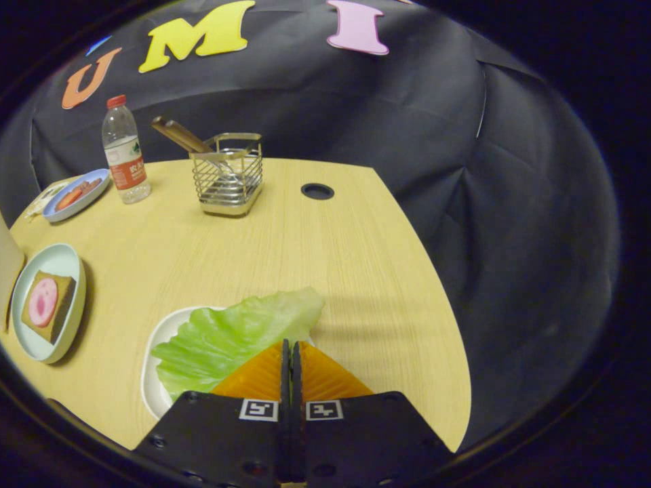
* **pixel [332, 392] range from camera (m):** 0.076
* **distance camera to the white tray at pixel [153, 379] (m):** 0.097
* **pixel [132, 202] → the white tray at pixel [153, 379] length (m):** 0.330
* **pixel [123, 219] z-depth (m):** 0.236
